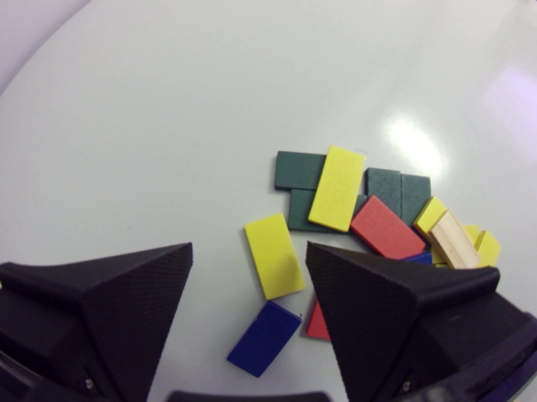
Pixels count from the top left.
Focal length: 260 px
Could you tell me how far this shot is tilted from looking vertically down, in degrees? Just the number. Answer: 12
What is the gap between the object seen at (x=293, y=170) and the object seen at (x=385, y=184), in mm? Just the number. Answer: 24
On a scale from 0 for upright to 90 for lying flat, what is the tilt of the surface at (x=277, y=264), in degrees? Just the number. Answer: 89
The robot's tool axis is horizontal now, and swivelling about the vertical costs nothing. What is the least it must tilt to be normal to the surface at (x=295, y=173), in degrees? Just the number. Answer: 89
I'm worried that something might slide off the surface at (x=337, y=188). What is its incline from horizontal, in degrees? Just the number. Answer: 2
